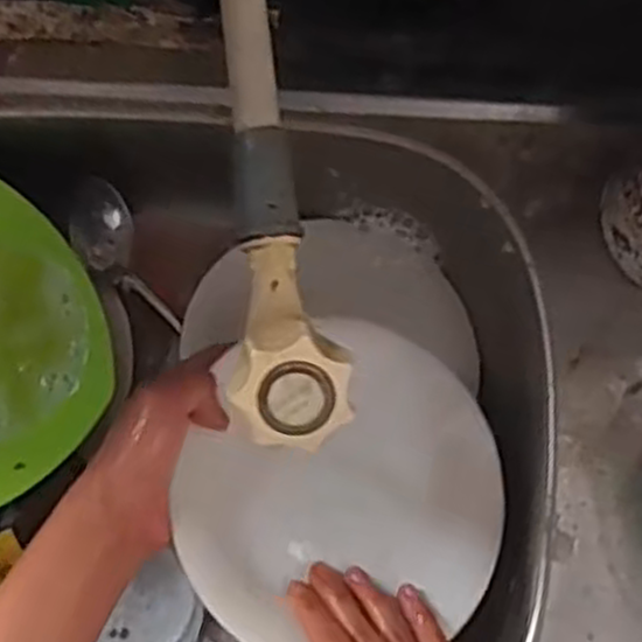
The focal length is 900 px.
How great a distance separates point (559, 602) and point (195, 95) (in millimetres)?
363

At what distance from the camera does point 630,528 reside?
1.707 feet

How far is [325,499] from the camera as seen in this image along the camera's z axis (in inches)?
20.71

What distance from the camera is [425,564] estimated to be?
526mm

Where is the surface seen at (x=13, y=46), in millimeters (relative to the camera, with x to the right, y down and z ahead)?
(-195, -175, 555)

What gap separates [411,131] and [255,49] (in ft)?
0.55

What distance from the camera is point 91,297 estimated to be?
1.892ft

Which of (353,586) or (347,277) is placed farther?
(347,277)

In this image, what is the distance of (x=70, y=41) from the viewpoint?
55.9cm

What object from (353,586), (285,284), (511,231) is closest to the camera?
(285,284)

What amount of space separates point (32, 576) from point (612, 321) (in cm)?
35.4

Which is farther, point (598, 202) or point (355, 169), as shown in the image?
point (355, 169)

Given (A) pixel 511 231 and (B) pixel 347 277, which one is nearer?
(A) pixel 511 231

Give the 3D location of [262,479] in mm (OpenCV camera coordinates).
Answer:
(-34, 90, 515)

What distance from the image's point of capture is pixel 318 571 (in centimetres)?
50.3

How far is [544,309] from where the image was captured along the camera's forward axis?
21.46 inches

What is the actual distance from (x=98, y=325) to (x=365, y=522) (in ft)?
0.68

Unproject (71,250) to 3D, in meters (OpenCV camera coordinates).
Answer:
(-0.163, -0.046, 0.576)

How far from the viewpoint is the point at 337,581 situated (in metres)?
0.50

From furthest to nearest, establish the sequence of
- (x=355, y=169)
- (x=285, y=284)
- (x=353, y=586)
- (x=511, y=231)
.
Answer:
(x=355, y=169) > (x=511, y=231) > (x=353, y=586) > (x=285, y=284)

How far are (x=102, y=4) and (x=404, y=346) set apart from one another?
0.948 ft

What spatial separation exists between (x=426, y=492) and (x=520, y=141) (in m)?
0.22

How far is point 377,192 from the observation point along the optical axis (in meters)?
0.63
